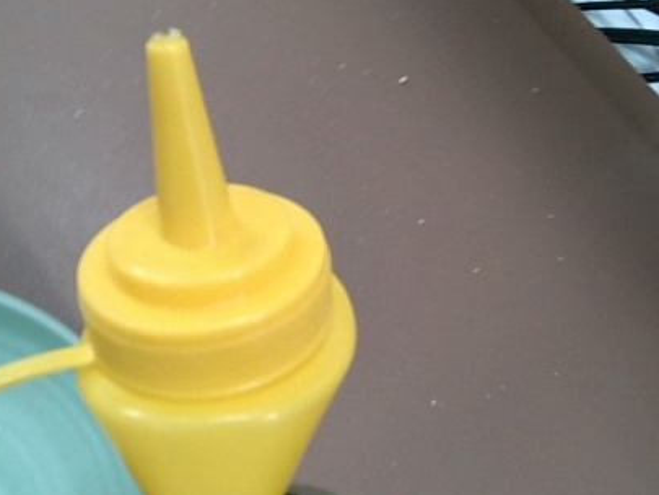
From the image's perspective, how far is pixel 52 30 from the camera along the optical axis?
30.3cm

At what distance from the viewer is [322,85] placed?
336 mm

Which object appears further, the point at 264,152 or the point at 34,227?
the point at 264,152

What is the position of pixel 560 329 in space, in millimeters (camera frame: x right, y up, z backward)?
(116, -41, -323)

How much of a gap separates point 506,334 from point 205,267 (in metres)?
0.251

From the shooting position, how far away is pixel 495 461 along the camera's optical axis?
289 millimetres

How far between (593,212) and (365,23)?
16.7cm

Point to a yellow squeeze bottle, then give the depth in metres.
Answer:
[209, 363], 0.087 metres

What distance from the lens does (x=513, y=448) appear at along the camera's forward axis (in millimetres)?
293

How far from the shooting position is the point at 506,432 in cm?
29.5

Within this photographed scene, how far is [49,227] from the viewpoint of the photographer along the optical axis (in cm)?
26.8

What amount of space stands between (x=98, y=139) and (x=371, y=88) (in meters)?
0.147

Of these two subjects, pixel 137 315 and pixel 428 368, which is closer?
pixel 137 315

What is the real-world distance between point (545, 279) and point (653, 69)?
0.183 m

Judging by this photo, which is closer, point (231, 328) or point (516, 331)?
point (231, 328)

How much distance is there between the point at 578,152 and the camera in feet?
1.213

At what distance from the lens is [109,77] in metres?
0.303

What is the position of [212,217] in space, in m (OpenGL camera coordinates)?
(-0.017, 0.004, -0.090)
